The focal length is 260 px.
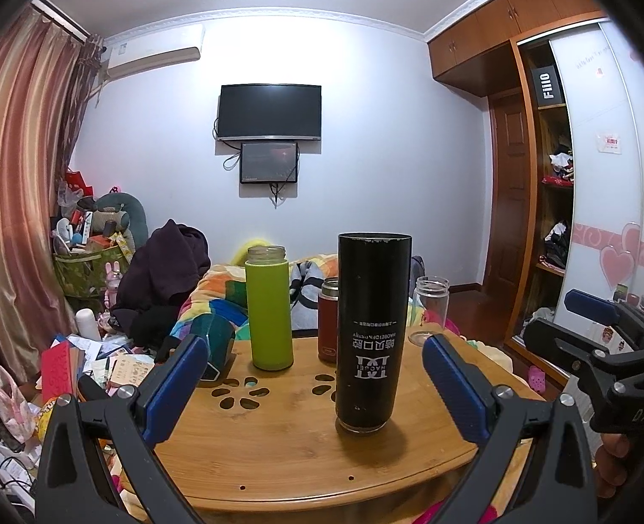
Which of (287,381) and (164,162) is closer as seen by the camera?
(287,381)

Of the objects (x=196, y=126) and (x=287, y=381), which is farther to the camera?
(x=196, y=126)

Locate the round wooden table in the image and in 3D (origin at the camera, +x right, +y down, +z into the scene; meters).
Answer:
(282, 455), at (-0.038, 0.190, 0.202)

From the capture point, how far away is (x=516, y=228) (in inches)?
72.93

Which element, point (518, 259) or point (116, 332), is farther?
point (518, 259)

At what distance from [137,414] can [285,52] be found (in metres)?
2.195

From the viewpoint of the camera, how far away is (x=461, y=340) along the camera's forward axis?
429 mm

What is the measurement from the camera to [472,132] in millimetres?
1976

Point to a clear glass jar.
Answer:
(431, 306)

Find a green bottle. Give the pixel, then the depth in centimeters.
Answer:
[269,309], 34.4 centimeters

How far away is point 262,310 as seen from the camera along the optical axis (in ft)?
1.123

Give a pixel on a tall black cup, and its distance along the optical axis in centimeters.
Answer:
(373,332), 19.9 centimeters

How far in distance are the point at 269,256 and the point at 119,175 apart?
195.2 centimetres

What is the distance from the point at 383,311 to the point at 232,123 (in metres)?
1.784

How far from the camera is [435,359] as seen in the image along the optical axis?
0.096 m

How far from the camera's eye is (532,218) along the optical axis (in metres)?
1.120

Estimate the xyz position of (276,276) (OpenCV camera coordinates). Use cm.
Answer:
(-6.0, 1.9, 33.9)

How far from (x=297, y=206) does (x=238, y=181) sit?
1.497 feet

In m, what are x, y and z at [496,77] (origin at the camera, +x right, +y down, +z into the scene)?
(1.487, -1.555, 1.406)

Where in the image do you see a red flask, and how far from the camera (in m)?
(328,323), 0.371 m

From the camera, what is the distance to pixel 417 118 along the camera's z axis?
183.7 centimetres

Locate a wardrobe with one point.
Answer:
(561,226)

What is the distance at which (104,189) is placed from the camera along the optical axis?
1441mm
